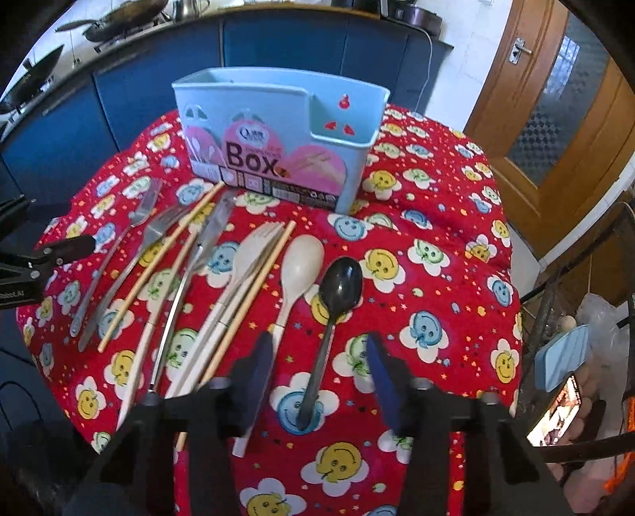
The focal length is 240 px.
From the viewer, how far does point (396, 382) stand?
8.0 centimetres

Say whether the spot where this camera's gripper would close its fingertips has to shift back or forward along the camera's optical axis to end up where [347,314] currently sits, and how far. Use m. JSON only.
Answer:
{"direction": "forward", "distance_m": 0.037}

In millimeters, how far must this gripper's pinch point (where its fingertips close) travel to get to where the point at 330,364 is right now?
28

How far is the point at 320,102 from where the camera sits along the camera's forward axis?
0.600 feet

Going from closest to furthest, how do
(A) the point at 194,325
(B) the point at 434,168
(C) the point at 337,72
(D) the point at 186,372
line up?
(D) the point at 186,372
(A) the point at 194,325
(B) the point at 434,168
(C) the point at 337,72

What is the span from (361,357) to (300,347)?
0.133 feet

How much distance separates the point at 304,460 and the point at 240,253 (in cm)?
15.0

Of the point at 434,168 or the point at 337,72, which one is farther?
the point at 337,72

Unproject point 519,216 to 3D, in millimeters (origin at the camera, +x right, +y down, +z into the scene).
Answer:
(1176, -349, 1030)

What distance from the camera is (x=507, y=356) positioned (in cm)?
15.7

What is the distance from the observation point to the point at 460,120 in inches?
41.55

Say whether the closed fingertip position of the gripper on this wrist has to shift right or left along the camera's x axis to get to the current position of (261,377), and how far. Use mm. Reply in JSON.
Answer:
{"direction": "left", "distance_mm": 25}

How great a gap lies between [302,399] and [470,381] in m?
0.126

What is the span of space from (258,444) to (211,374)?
53 millimetres

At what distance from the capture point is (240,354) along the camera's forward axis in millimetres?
146

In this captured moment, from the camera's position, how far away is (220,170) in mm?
214

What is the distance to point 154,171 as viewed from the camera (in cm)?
23.2

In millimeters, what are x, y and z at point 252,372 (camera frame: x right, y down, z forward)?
(-25, 37, 86)

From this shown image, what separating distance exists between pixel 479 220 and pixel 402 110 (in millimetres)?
278

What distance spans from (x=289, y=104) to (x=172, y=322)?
0.567ft

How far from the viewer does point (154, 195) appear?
0.685ft

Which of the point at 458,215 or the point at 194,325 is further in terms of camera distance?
the point at 458,215

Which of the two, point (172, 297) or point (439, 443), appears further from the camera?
point (172, 297)

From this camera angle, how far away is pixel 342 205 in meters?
0.214

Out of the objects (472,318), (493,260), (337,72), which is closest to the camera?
(472,318)

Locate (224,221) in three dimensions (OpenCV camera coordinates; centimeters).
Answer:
(-8.1, -4.7, 19.5)

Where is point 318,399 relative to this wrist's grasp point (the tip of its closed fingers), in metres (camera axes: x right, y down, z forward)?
(-0.001, 0.039, 0.007)
